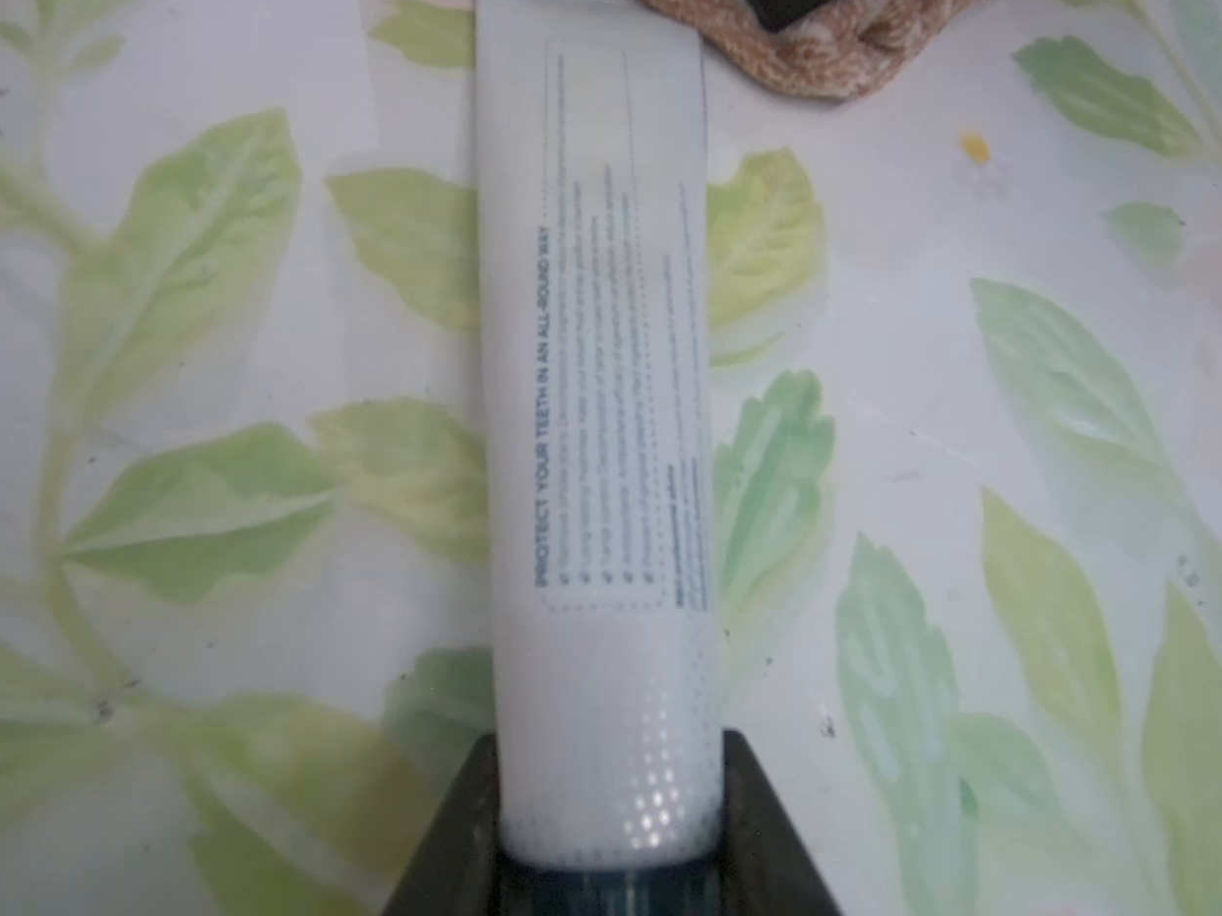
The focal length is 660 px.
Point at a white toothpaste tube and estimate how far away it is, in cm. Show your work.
Location: (596, 342)
Endpoints: (485, 418), (710, 411)
Size in pixels = sqrt((710 - 485)**2 + (418 - 411)**2) = 225 px
Actual size ~ 3.6 cm
Depth = focal length * actual size / size in pixels = 660 * 3.6 / 225 = 10.6 cm
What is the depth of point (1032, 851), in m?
0.11
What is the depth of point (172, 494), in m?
0.10
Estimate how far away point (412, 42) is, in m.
0.13
